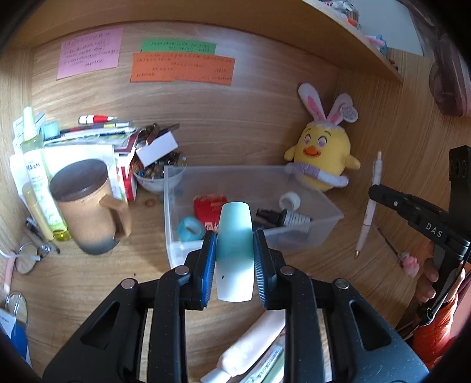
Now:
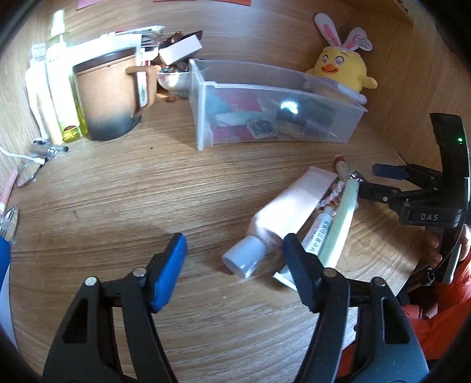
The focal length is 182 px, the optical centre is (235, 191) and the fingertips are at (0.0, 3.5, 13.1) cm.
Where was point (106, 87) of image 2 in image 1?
[85, 217]
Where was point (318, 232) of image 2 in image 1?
[268, 361]
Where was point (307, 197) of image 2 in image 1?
[264, 335]
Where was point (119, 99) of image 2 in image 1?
[99, 228]
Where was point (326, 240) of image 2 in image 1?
[275, 365]
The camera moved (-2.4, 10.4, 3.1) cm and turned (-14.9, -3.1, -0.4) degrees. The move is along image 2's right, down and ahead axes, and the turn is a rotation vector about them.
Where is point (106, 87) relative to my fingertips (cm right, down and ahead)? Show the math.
Same point in image 1: (85, 217)
Lens distortion: too large to triangulate
Depth by eye ≈ 13.9 cm
Right of the camera ≈ -14.5 cm
Down from the camera ≈ -11.7 cm
From the fingertips = (right, down, depth) − fingertips = (-14.5, -11.7, 13.9) − (0.0, 3.5, 13.1) = (-14.5, -15.2, 0.8) cm
Would closing now pinch that exact spot? no
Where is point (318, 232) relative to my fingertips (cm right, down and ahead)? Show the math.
Same point in image 1: (268, 361)
Lens distortion: too large to triangulate
Depth by eye ≈ 12.8 cm
Right of the camera ≈ 6.4 cm
Down from the camera ≈ 3.2 cm
From the fingertips = (right, down, depth) − fingertips = (6.4, 3.2, 12.8) − (0.0, 3.5, 13.1) = (6.4, -0.3, -0.3) cm
Would closing now pinch that exact spot? no
